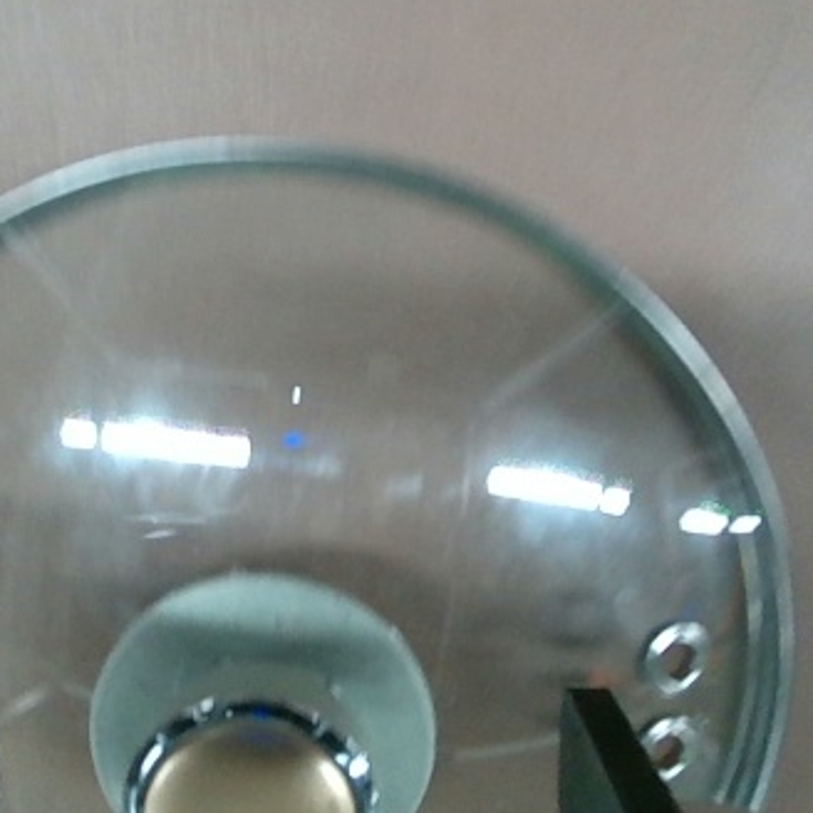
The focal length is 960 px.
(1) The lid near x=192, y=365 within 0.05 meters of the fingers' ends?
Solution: nope
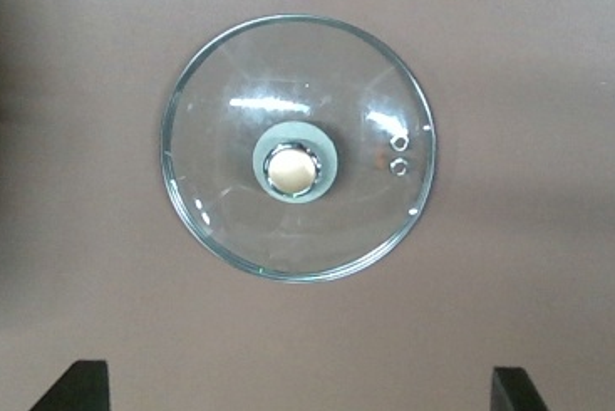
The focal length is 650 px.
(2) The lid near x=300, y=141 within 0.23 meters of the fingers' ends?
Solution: nope
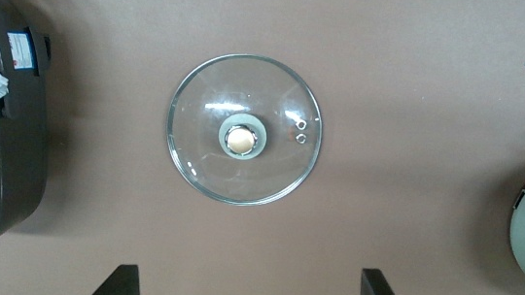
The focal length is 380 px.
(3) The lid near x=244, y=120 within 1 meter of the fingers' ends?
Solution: yep
